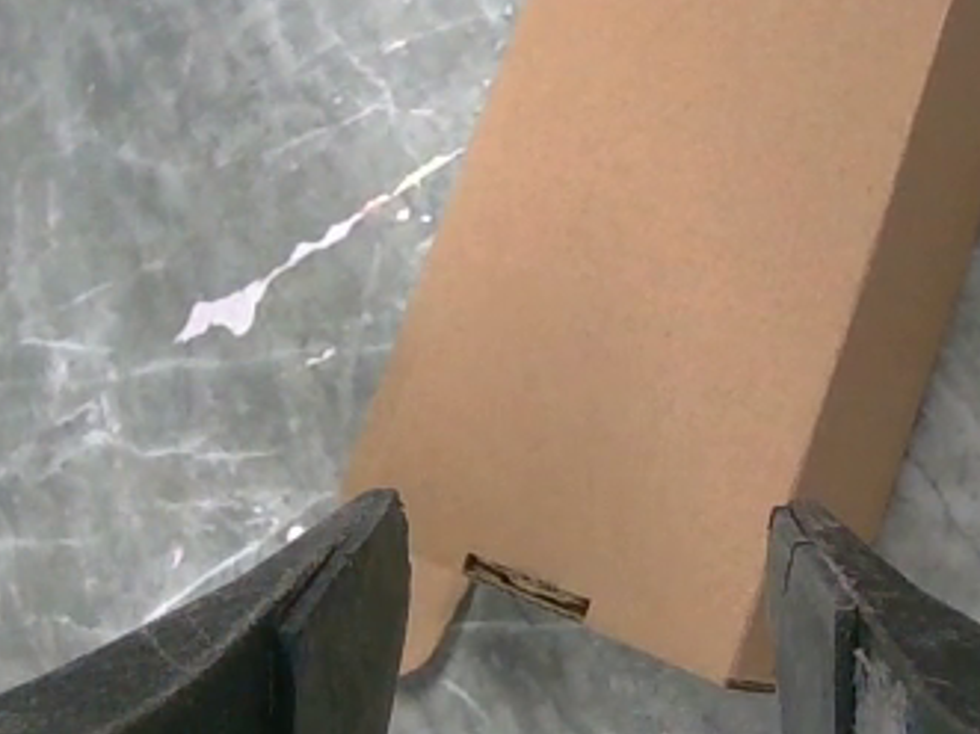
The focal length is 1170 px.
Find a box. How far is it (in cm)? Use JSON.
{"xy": [679, 312], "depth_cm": 22.3}
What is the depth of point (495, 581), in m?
0.23
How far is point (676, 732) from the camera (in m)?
0.26
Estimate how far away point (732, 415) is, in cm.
21.2
